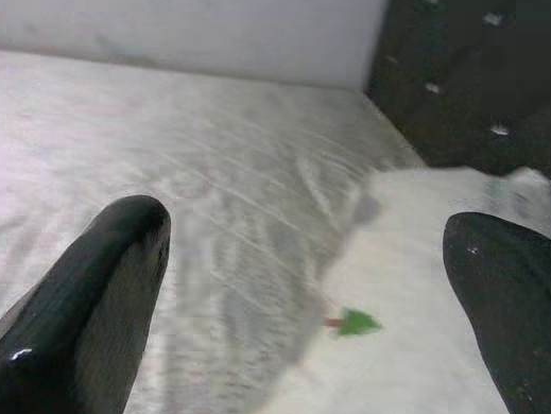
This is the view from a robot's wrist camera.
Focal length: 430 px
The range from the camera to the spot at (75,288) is 6.5 cm.
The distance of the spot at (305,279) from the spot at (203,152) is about 39.6 cm.
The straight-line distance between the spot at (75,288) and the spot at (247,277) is 56.7 cm.
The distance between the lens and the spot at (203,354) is 50.9 cm.
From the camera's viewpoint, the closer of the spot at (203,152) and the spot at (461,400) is the spot at (461,400).
